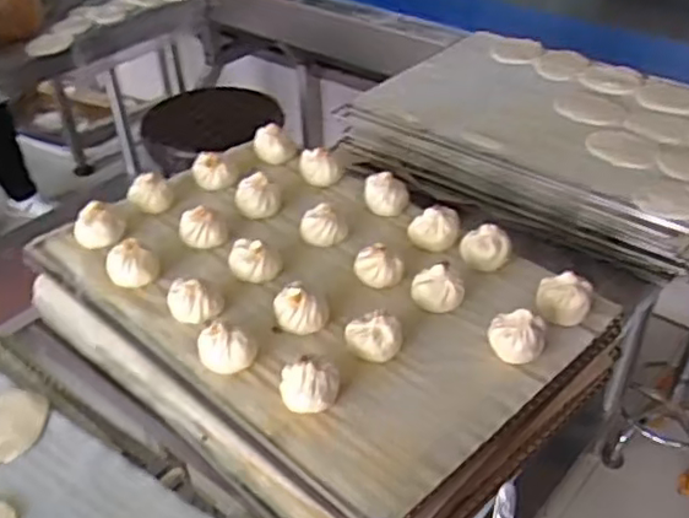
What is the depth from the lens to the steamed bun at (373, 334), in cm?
75.0
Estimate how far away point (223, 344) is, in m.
0.722
